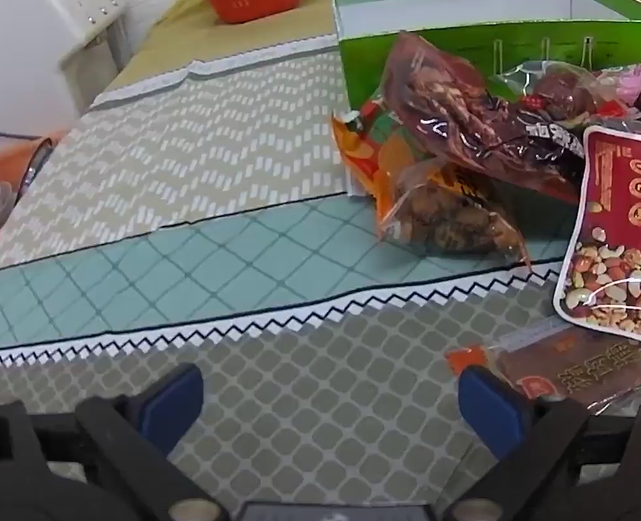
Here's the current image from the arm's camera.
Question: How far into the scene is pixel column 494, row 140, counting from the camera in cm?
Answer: Roughly 21.8 centimetres.

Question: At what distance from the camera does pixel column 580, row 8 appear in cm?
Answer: 42.8 centimetres.

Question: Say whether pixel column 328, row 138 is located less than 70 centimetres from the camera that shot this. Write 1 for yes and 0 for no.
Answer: 1

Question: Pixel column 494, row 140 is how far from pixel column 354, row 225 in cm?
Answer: Somewhere around 9.1 centimetres.

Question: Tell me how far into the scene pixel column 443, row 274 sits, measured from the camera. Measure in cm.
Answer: The depth is 22.9 centimetres.

